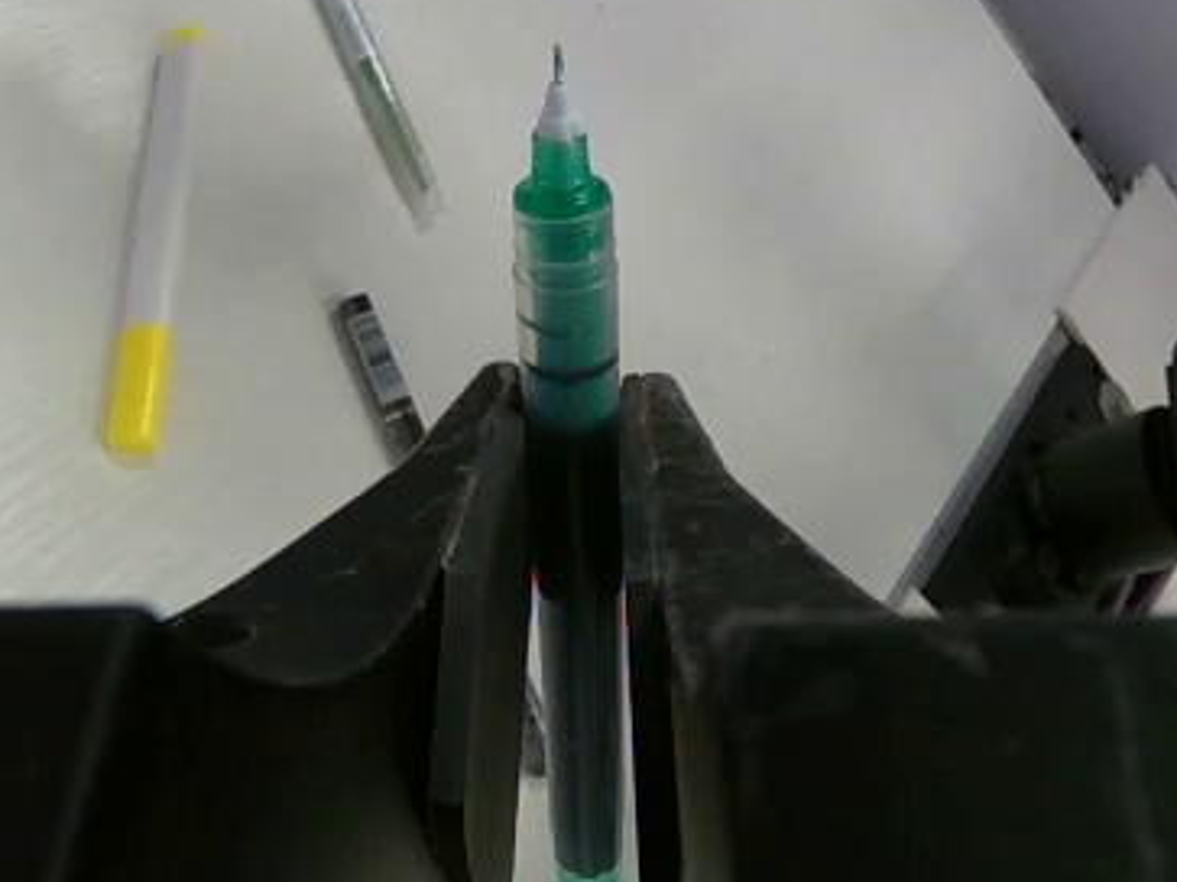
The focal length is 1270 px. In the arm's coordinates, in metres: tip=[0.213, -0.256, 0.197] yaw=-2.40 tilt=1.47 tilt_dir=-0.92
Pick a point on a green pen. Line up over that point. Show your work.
Green pen: pixel (569, 254)
Spot straight below the gripper: (69, 686)
Offset right in the picture ~ -0.021 m (measured in the arm's xy plane; from this camera angle, the point appears right of the landing spot)
Offset up in the picture ~ -0.002 m
Picture right, in the arm's axes = (cos(yaw), sin(yaw)) = (cos(-2.40), sin(-2.40)) = (-0.737, -0.675)
Picture up, in the arm's axes = (-sin(yaw), cos(yaw)) = (0.675, -0.737)
Move = offset right * picture right + offset up * picture up = -0.021 * (-0.737, -0.675) + (-0.002) * (0.675, -0.737) = (0.014, 0.016) m
Target = tip + move = (0.213, -0.256) + (0.014, 0.016) = (0.227, -0.240) m
Length of the move = sqrt(0.014**2 + 0.016**2) = 0.021 m
Lined up to begin with (within 0.02 m)? 0.021 >= 0.02, so no
